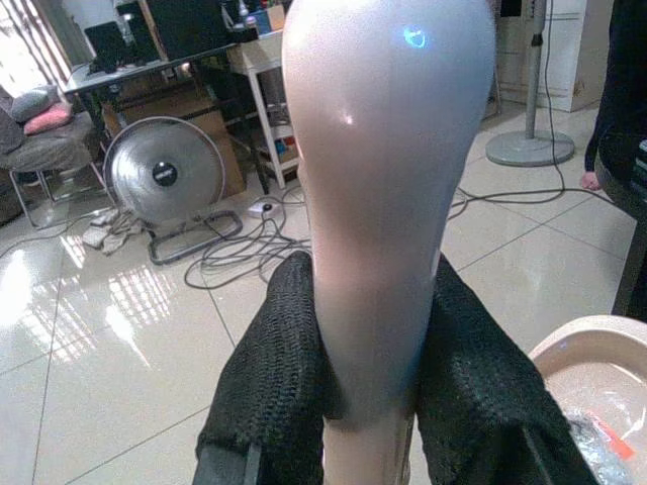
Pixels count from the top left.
Determine the distance from the spot at pixel (131, 173) to the spot at pixel (226, 286). Answer in centimeters. No need to be exact.
Answer:
56 centimeters
Determine the distance from the spot at pixel (334, 334) to the spot at pixel (387, 297). Answer in centimeters. No need to be exact.
Answer:
1 centimeter
Determine the distance from the spot at pixel (424, 425) to the spot at pixel (423, 277). Answer in centimeters. No need to be exact.
Answer:
3 centimeters
Range to the spot at pixel (226, 286) (centimeters)? No need to be exact.
Answer:
135 centimeters
How far away from the viewer does the spot at pixel (424, 425) sit (centimeters)? No need to be exact.
Answer:
7 centimeters
Which one is closer up, the spot at pixel (131, 173) or the spot at pixel (387, 297)?
Answer:
The spot at pixel (387, 297)
Distance of the spot at pixel (430, 291) from the lens (centimeters)? No need to be exact.
Answer:
6 centimeters
